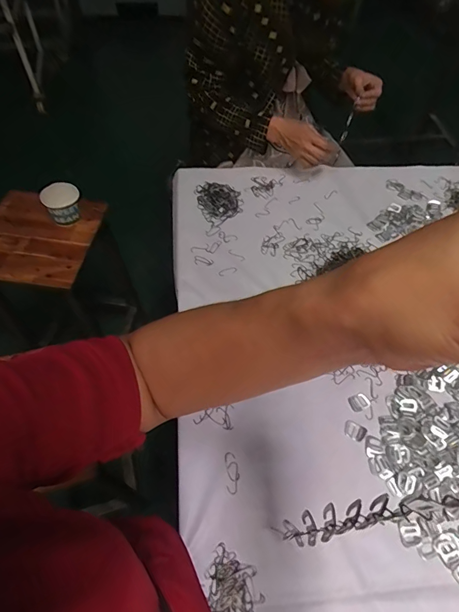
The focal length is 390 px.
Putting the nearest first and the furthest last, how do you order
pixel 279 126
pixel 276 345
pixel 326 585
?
pixel 276 345, pixel 326 585, pixel 279 126

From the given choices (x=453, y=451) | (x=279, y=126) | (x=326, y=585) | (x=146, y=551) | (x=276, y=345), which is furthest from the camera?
(x=279, y=126)

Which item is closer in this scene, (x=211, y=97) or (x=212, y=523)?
(x=212, y=523)

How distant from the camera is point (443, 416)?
626mm

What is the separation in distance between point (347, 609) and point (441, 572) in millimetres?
141

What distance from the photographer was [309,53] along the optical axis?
1.01 metres

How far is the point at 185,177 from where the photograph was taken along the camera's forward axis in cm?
92.3

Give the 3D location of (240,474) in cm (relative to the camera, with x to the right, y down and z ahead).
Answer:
(1.6, 25.0, 57.3)

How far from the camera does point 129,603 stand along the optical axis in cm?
23.4

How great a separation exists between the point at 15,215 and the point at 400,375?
1.02 metres

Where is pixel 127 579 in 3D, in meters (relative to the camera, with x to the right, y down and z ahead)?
(-0.064, 0.173, 0.243)

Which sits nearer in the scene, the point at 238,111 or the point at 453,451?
the point at 453,451

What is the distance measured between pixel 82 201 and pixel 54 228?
104 mm

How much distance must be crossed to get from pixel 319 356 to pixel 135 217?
1.34 m

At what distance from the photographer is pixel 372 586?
0.51 meters

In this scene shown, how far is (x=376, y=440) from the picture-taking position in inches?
23.78

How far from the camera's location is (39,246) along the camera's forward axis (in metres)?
1.00

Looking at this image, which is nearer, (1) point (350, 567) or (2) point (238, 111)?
(1) point (350, 567)

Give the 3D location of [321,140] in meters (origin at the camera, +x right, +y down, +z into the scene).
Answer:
(0.204, -0.366, 0.853)

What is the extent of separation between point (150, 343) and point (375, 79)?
96.6 cm

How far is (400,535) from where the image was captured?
0.54m

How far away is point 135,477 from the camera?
1165 mm

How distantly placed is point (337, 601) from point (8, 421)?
1.645ft
